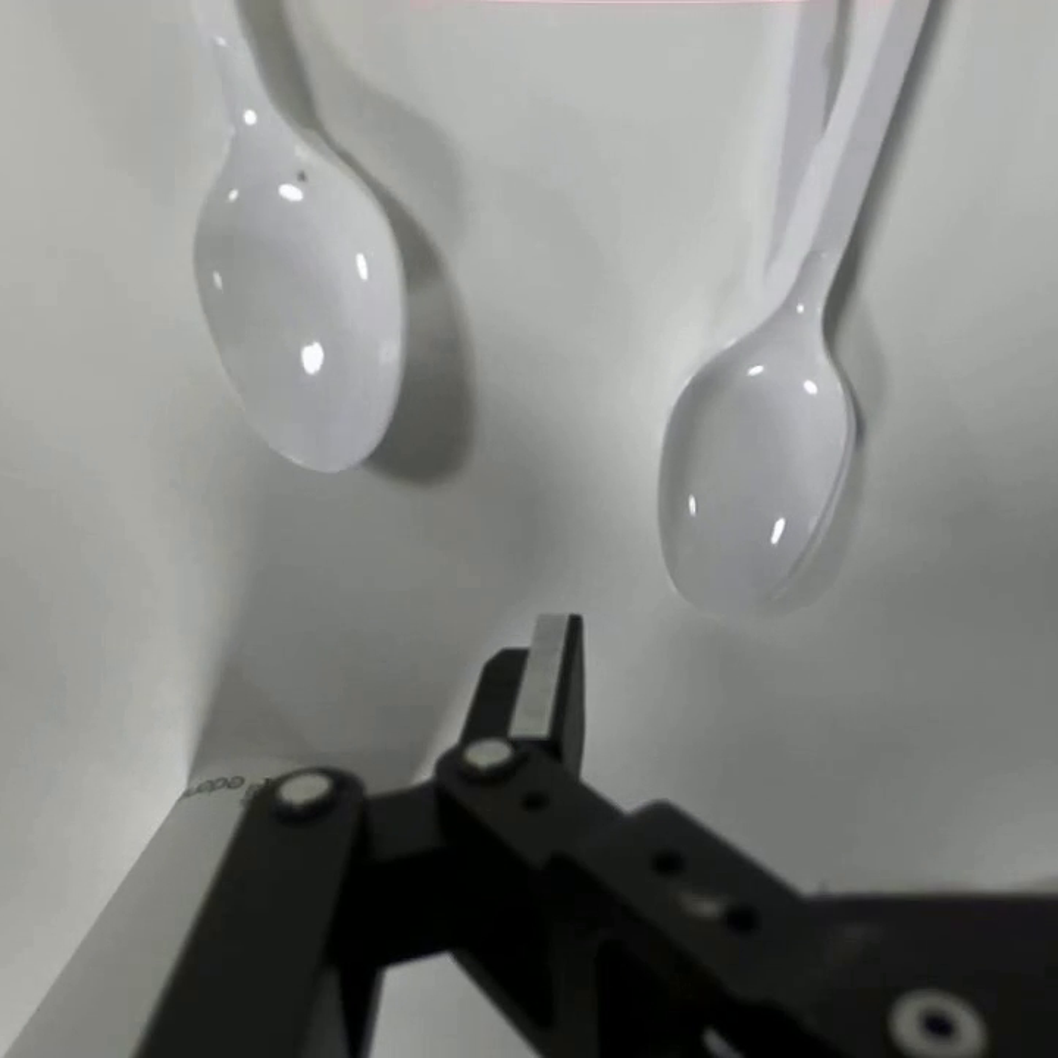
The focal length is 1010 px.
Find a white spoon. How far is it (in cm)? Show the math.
Pixel: (293, 247)
Edges: (196, 235), (393, 235)
Span in pixels = 393 - 196 = 197 px
True span ≈ 3.5 cm
Depth = focal length · true span / span in pixels = 1010 · 3.5 / 197 = 17.9 cm
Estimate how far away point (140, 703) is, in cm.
25.4
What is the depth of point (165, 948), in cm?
21.7
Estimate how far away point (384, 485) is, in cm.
20.9
